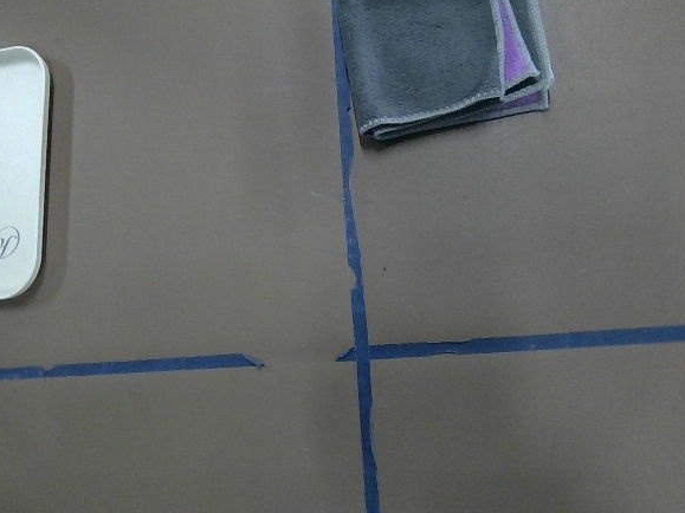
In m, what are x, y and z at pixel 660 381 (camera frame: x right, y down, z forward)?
(0.195, 0.076, 0.339)

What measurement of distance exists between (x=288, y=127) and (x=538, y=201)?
18.9cm

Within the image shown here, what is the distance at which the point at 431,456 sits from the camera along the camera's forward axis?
0.367 m

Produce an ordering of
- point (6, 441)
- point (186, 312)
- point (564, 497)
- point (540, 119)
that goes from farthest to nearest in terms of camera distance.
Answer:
point (6, 441), point (186, 312), point (540, 119), point (564, 497)

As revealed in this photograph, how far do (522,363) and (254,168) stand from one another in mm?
237

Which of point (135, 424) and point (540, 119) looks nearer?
point (540, 119)

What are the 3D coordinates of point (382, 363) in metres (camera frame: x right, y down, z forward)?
(0.028, 0.074, 0.380)

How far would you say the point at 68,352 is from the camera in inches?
17.36

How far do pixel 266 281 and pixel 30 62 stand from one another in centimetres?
30.3

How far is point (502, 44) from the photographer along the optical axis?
36.4 cm

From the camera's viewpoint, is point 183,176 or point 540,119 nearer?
point 540,119

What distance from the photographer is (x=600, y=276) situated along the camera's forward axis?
13.91 inches

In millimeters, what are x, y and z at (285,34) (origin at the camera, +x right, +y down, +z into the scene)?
(-44, -173, 423)

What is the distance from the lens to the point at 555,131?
1.209 ft

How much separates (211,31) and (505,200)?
10.62 inches

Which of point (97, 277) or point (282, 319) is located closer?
point (282, 319)

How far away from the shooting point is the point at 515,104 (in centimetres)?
37.3

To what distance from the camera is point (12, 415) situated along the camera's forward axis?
44.8cm

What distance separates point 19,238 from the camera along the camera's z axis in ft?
1.516

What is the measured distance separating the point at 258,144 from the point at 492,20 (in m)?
0.189

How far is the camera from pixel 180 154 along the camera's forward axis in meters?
0.435

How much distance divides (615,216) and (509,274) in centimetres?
7.6

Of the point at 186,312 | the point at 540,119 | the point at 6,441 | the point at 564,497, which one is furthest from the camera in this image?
the point at 6,441
